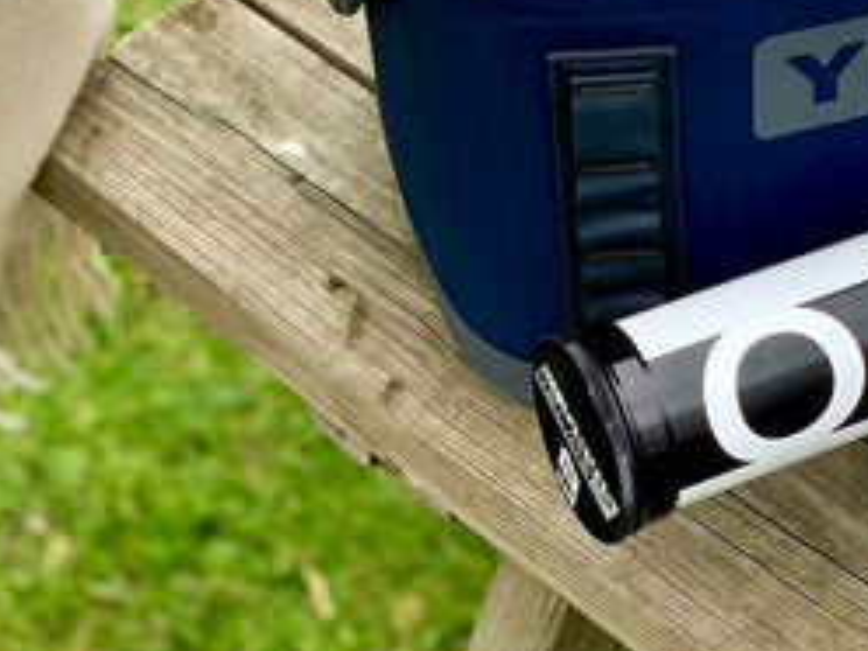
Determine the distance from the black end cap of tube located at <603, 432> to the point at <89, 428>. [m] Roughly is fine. approx. 0.79m
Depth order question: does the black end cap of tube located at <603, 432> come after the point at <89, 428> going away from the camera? no
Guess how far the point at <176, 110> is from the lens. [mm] approx. 1384mm
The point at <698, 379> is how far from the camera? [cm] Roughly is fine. approx. 112cm
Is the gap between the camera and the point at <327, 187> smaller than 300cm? yes
